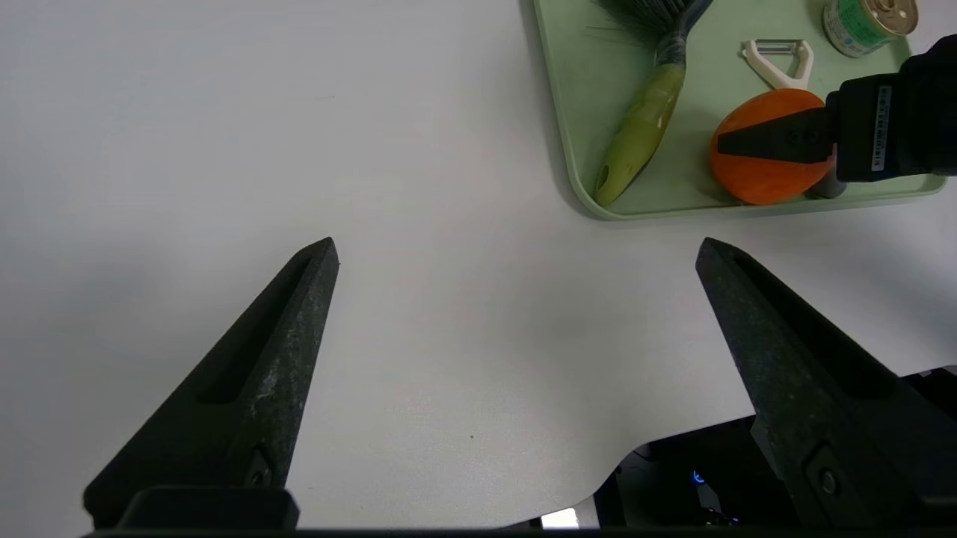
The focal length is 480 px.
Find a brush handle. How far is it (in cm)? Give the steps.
Position in the image: (646, 120)
Endpoints: (620, 126), (658, 144)
Apparent size = sqrt((658 - 620)**2 + (144 - 126)**2) = 42 px
True size ~ 2.8 cm
Depth = focal length * true size / apparent size = 480 * 2.8 / 42 = 32.0 cm
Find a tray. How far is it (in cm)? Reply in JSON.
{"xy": [596, 60], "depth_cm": 35.1}
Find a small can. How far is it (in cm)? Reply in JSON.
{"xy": [865, 23], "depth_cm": 41.3}
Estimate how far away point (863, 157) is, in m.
0.268
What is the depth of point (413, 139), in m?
0.301
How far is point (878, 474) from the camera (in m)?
0.068
